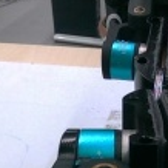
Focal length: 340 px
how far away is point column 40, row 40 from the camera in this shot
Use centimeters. 234.8 cm
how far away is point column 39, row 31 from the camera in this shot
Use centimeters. 249.1 cm
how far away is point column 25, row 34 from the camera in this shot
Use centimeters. 246.3 cm
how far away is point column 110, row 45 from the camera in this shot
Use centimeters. 15.1 cm
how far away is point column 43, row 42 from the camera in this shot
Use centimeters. 233.0 cm
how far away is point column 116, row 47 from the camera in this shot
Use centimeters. 15.0 cm
